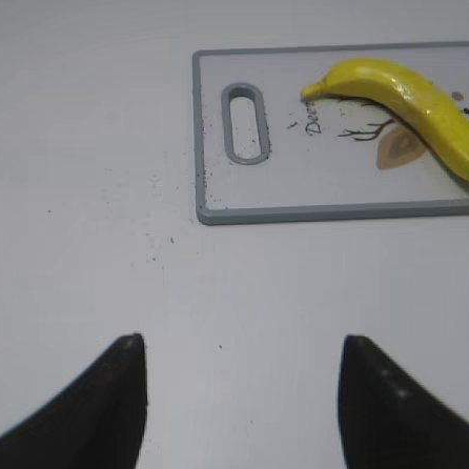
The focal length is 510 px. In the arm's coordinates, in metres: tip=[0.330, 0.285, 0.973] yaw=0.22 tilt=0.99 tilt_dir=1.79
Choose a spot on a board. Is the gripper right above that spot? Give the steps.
Board: pixel (209, 159)
Where the gripper would land: below the image
Offset right in the image ~ -0.024 m
Offset up in the image ~ 0.286 m
Image right, in the arm's axes = (cos(yaw), sin(yaw)) = (cos(0.22), sin(0.22)) = (0.976, 0.218)
Image up, in the arm's axes = (-sin(yaw), cos(yaw)) = (-0.218, 0.976)
Move = offset right * image right + offset up * image up = -0.024 * (0.976, 0.218) + 0.286 * (-0.218, 0.976) = (-0.086, 0.274) m
New position = tip + move = (0.330, 0.285) + (-0.086, 0.274) = (0.244, 0.559) m
Length of the move = sqrt((-0.086)**2 + 0.274**2) = 0.287 m
Lined up (within 0.02 m)? 0.287 >= 0.02, so no
